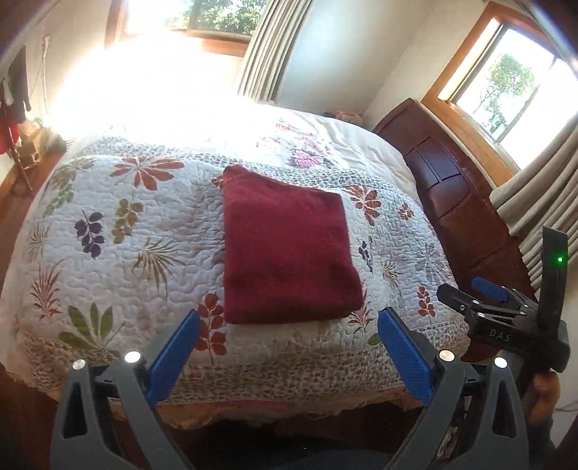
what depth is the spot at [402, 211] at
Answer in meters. About 0.697 m from the camera.
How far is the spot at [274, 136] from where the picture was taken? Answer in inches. 41.1 in or so.
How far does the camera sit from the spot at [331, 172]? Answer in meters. About 0.715 m from the camera.
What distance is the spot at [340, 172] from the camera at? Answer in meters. Its depth is about 0.716 m.
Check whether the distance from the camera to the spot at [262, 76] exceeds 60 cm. yes
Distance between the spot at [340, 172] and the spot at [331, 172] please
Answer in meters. approx 0.033 m
